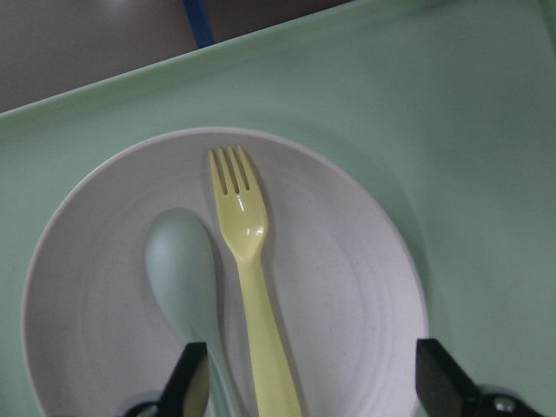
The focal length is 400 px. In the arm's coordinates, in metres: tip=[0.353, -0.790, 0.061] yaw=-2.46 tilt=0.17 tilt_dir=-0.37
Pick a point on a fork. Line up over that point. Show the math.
Fork: pixel (240, 203)
Where the gripper would land: (312, 324)
Offset right in the image ≈ -0.035 m
Offset up in the image ≈ 0.063 m
Image right, in the arm's axes = (cos(yaw), sin(yaw)) = (cos(-2.46), sin(-2.46)) = (-0.777, -0.630)
Image up, in the arm's axes = (-sin(yaw), cos(yaw)) = (0.630, -0.777)
Move = offset right × image right + offset up × image up = -0.035 × (-0.777, -0.630) + 0.063 × (0.630, -0.777) = (0.067, -0.027) m
Target = tip + move = (0.353, -0.790) + (0.067, -0.027) = (0.420, -0.817) m
Distance to move = √(0.067² + (-0.027)²) = 0.072 m
Lined up before moving (within 0.02 m)? 0.072 ≥ 0.02, so no
